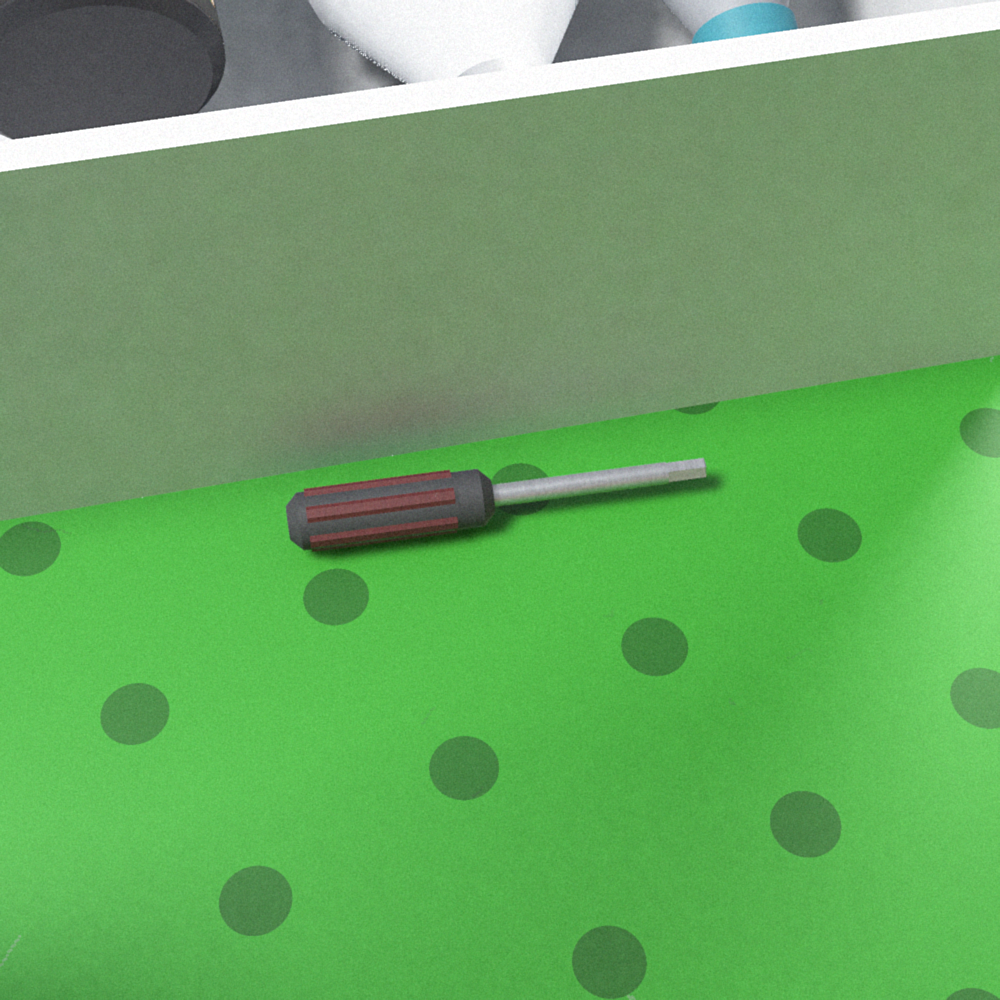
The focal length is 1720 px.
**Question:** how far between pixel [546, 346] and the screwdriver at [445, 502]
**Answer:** 46 mm

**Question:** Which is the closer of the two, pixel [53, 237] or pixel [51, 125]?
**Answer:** pixel [53, 237]

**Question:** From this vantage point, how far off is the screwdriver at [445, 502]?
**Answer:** 428 mm

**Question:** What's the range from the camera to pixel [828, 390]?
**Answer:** 465 mm

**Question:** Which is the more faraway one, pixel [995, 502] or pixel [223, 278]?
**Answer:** pixel [995, 502]

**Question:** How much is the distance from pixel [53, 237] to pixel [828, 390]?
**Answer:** 211 mm

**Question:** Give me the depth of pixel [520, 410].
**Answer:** 448 mm

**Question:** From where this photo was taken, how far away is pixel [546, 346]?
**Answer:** 428 mm

